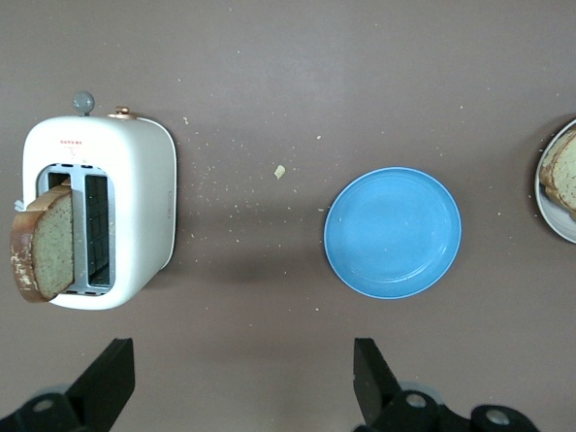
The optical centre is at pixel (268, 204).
Express the bread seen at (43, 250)'s location in a fingertip-centered frame whose axes match the camera (x right, y down, z forward). Units: centimeters.
(-21.1, -1.6, 20.2)
Hey, could you tell me where the toaster sits relative to the gripper camera? Give me x, y, z in centimeters, with the axes defined as x right, y down, z forward.
(-16.2, -4.9, 40.2)
